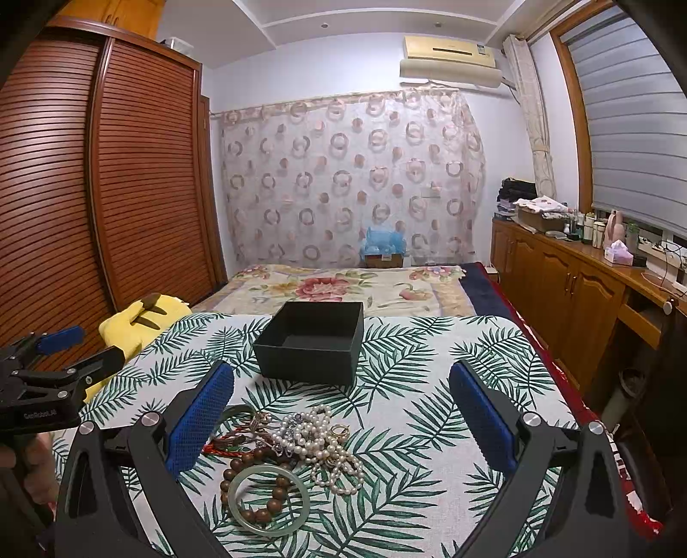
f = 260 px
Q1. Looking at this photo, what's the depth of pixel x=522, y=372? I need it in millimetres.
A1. 289mm

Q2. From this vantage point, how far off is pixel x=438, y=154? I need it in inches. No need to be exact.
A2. 73in

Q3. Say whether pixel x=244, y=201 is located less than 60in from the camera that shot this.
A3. nope

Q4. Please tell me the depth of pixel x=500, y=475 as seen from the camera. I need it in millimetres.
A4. 168mm

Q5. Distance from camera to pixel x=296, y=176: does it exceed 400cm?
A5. nope

